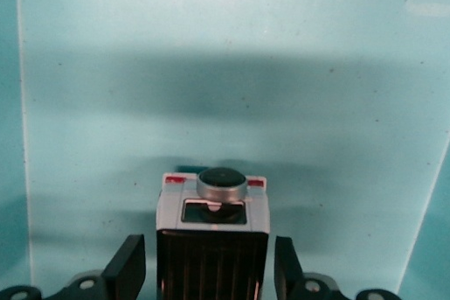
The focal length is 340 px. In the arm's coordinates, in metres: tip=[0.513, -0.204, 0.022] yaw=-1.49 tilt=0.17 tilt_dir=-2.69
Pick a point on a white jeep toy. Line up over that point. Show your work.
White jeep toy: at (212, 243)
Going straight down, the gripper lands at: (211, 254)
Error right in the picture ≈ 0.001 m
Error up in the picture ≈ 0.026 m
Picture right, in the arm's axes = (cos(yaw), sin(yaw)) = (cos(-1.49), sin(-1.49)) = (0.081, -0.997)
Picture up, in the arm's axes = (-sin(yaw), cos(yaw)) = (0.997, 0.081)
Move = error right × picture right + error up × picture up = 0.001 × (0.081, -0.997) + 0.026 × (0.997, 0.081) = (0.026, 0.001) m
Target = tip + move = (0.513, -0.204) + (0.026, 0.001) = (0.539, -0.203) m
Distance to move = √(0.026² + 0.001²) = 0.026 m
Already lined up (within 0.02 m)? 0.026 ≥ 0.02, so no
